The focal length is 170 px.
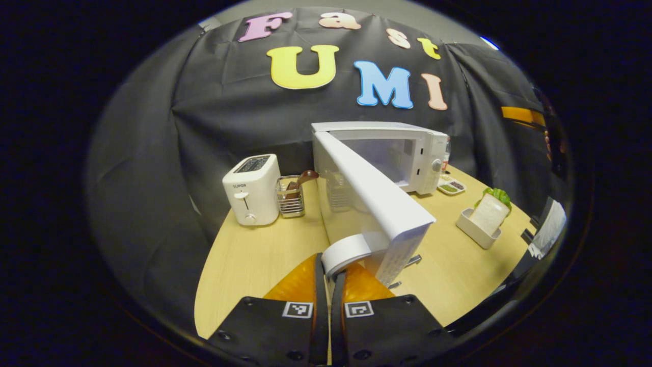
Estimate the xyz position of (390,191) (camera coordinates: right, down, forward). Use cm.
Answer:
(5.0, 0.4, 12.1)

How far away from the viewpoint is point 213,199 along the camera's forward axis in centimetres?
70.9

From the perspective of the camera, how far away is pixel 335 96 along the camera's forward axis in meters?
0.647

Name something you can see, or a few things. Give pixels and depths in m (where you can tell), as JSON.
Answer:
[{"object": "white tray", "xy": [477, 229]}, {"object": "toaster", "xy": [252, 188], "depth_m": 0.384}, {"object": "door handle", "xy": [347, 251], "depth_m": 0.113}, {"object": "wire caddy", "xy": [290, 197]}, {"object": "table", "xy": [254, 255], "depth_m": 0.335}]

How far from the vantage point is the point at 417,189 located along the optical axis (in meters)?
0.552

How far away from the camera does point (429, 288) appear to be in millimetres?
215

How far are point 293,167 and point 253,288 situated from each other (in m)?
0.602

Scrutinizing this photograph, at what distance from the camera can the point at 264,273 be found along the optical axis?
287mm

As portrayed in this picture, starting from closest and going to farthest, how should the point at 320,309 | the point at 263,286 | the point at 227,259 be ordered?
the point at 320,309 < the point at 263,286 < the point at 227,259

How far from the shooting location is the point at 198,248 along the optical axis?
22.77 inches

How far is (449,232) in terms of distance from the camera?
359 millimetres

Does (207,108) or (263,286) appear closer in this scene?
(263,286)

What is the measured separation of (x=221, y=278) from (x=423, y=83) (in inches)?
52.25

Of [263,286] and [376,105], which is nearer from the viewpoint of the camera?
[263,286]

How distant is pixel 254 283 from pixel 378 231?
313 mm

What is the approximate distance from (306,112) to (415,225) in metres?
0.704

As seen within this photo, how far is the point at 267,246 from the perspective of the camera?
367 mm

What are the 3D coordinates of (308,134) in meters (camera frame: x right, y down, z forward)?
(-0.081, -0.264, 0.691)
